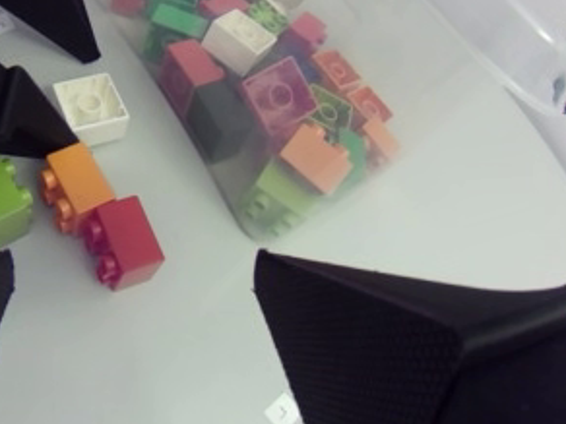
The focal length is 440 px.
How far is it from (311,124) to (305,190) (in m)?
0.031

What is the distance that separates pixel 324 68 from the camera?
139mm

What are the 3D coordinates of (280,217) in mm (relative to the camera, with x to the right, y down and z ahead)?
(-1, 3, 203)

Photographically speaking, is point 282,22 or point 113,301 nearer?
point 282,22

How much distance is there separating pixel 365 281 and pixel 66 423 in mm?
149

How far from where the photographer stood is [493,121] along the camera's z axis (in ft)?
1.392

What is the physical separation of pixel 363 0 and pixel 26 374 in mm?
187

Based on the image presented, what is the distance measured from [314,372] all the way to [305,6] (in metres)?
0.105

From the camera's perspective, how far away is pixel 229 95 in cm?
19.1

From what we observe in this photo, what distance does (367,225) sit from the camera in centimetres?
27.7

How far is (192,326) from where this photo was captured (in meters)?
0.201

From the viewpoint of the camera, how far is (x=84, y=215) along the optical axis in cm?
17.0

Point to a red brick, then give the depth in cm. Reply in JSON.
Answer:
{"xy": [125, 241], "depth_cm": 17.0}

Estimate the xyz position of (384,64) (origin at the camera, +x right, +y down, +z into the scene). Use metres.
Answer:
(0.031, -0.040, 0.120)

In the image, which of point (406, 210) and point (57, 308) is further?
point (406, 210)

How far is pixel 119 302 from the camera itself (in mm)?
188

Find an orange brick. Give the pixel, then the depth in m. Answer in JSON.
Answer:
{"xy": [76, 184], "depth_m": 0.170}

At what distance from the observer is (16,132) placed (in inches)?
5.81

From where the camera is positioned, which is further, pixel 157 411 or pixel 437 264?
pixel 437 264
